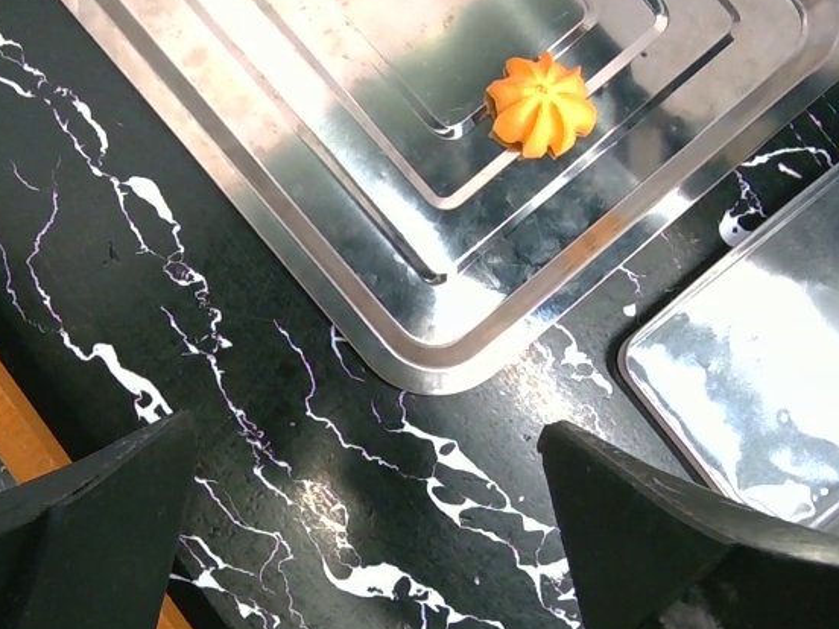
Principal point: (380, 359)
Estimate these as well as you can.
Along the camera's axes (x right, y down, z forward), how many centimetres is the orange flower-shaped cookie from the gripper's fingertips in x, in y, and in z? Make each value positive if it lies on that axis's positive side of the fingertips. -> (6.6, -12.1, 8.9)
